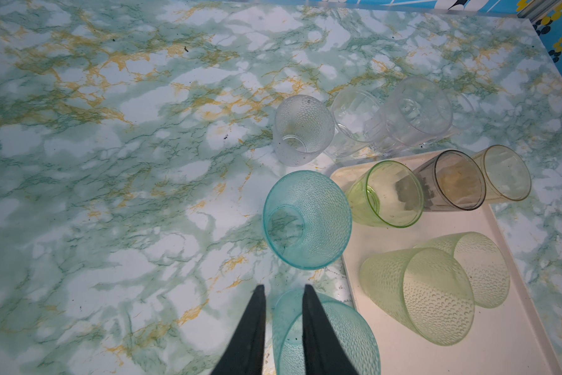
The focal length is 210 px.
> Left/right offset of the tray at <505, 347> with respect to the end effector?
Probably 31.0 centimetres to the right.
> How far to go forward till I'm level with the tray?
Still 9.6 centimetres.
> Give the lateral move that would center the gripper on the teal tumbler at <298, 240>.
2.4 centimetres to the right.
> gripper cam: up or down to line up with the tray?
Camera frame says down.
